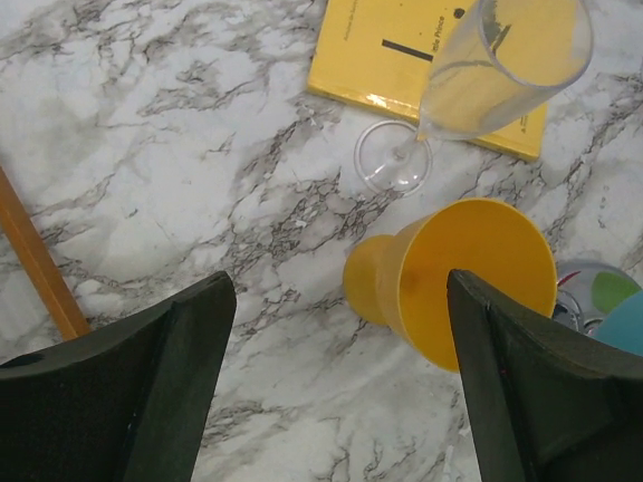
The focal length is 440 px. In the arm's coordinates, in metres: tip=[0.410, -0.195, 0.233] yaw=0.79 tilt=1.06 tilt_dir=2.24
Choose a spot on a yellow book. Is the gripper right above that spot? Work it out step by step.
Yellow book: pixel (395, 5)
Going straight down, the gripper lands at: (296, 292)
Gap right in the image ~ 0.080 m
Gap up in the image ~ 0.248 m
Image right, in the arm's axes = (cos(yaw), sin(yaw)) = (cos(0.79), sin(0.79)) = (0.704, 0.710)
Image up, in the arm's axes = (-sin(yaw), cos(yaw)) = (-0.710, 0.704)
Move = gap right * image right + gap up * image up = 0.080 * (0.704, 0.710) + 0.248 * (-0.710, 0.704) = (-0.120, 0.231) m
Target = tip + move = (0.410, -0.195) + (-0.120, 0.231) = (0.290, 0.036) m
Length of the move = sqrt((-0.120)**2 + 0.231**2) = 0.260 m
Lined up (within 0.02 m)? 0.260 >= 0.02, so no
